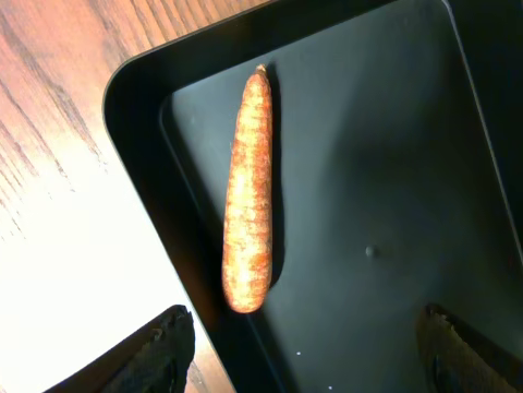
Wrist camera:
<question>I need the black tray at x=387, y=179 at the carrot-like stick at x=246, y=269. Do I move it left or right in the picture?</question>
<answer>left</answer>
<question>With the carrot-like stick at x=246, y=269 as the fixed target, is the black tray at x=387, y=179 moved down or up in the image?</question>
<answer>down</answer>
